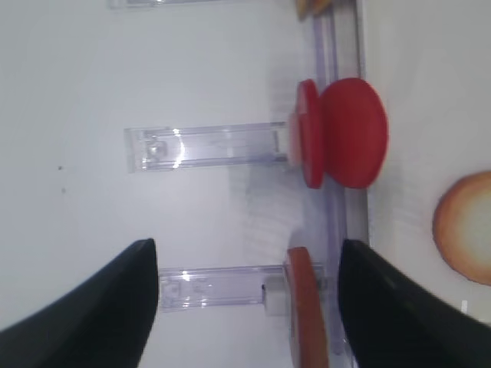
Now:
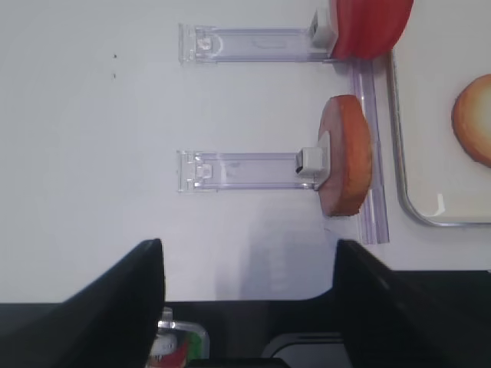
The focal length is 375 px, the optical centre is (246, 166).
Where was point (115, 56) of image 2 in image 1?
[60, 168]
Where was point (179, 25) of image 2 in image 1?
[126, 127]
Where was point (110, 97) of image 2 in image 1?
[61, 217]
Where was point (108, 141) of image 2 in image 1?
[68, 265]
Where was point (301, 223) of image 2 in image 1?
[268, 338]
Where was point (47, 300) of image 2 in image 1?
out of view
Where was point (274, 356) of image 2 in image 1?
out of view
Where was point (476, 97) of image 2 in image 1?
[460, 209]
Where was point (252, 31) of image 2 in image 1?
[210, 129]
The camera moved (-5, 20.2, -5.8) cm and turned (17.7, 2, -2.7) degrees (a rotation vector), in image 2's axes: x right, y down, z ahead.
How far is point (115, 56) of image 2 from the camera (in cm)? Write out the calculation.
Same point in image 1: (60, 168)
Lens distortion: small
Corrected for the turn = (60, 168) rotated by (-17.7, -2, 2.7) degrees = (31, 279)
Parallax in y = 279 − 56 = 223 px
Pixels from centre = 279 − 166 = 113 px
Depth = (focal length × move down − pixels from centre × move ahead) / parallax = (375 × 20.2 − 113 × (-5.8)) / 223 = (7575 − (-655.4)) / 223 = 8230.4 / 223 = 36.9 cm
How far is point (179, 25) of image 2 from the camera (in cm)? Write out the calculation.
Same point in image 1: (126, 127)
Lens distortion: small
Corrected for the turn = (126, 127) rotated by (-17.7, -2, 2.7) degrees = (109, 238)
Parallax in y = 238 − 25 = 213 px
Pixels from centre = 238 − 166 = 72 px
Depth = (focal length × move down − pixels from centre × move ahead) / parallax = (375 × 20.2 − 72 × (-5.8)) / 213 = (7575 − (-417.6)) / 213 = 7992.6 / 213 = 37.5 cm
